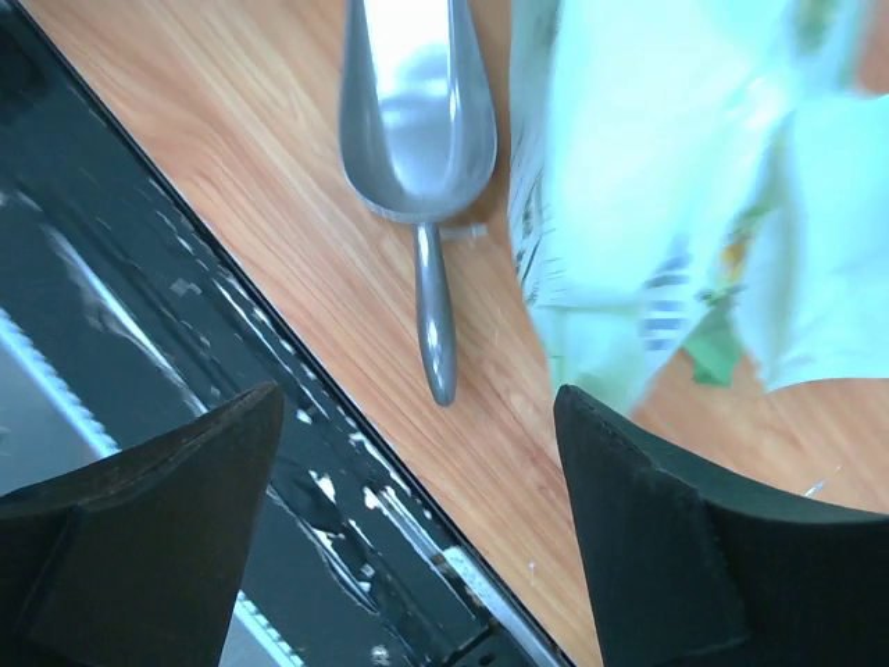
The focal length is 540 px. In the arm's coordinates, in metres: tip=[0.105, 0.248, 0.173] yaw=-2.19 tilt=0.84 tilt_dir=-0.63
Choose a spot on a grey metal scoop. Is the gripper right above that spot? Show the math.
Grey metal scoop: at (418, 125)
Spot straight below the gripper: (424, 363)
Gap right in the image ≈ -0.004 m
Gap up in the image ≈ 0.132 m
Image right, in the arm's axes = (cos(yaw), sin(yaw)) = (cos(-2.19), sin(-2.19)) = (-0.580, -0.814)
Image up, in the arm's axes = (-sin(yaw), cos(yaw)) = (0.814, -0.580)
Move = gap right × image right + gap up × image up = -0.004 × (-0.580, -0.814) + 0.132 × (0.814, -0.580) = (0.110, -0.073) m
New position = tip + move = (0.105, 0.248) + (0.110, -0.073) = (0.215, 0.175) m
Distance to move = √(0.110² + (-0.073)²) = 0.132 m
Lined up (within 0.02 m)? 0.132 ≥ 0.02, so no
